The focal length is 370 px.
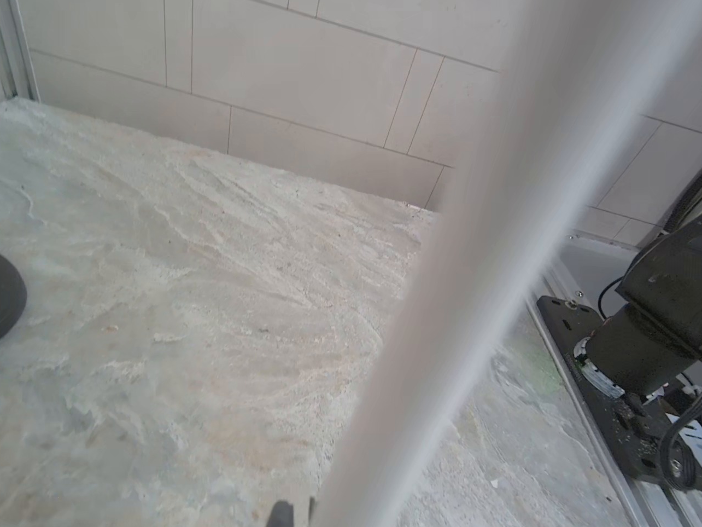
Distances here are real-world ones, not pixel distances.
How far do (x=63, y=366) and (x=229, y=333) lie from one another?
0.116 meters

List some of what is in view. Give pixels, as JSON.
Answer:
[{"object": "cord", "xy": [444, 300]}]

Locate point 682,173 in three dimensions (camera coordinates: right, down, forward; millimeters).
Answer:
(480, -118, 633)

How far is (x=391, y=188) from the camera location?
62.5 cm

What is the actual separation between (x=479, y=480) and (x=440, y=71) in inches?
18.71

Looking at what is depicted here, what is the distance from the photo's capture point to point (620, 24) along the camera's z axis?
46 millimetres

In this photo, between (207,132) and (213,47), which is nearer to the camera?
(213,47)

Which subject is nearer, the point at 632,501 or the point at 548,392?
the point at 632,501

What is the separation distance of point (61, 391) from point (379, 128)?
0.503 m

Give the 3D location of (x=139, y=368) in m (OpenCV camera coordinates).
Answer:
(-0.150, 0.070, 0.236)

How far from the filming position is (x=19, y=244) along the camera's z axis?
28.3 centimetres

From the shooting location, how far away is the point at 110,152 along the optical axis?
43.3 cm

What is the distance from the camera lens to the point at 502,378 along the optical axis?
35.0cm

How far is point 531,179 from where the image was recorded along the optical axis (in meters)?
0.039

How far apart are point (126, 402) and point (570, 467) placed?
0.335 metres

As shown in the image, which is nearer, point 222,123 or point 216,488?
point 216,488

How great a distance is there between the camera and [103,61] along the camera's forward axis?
19.91 inches

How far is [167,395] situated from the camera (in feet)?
0.750
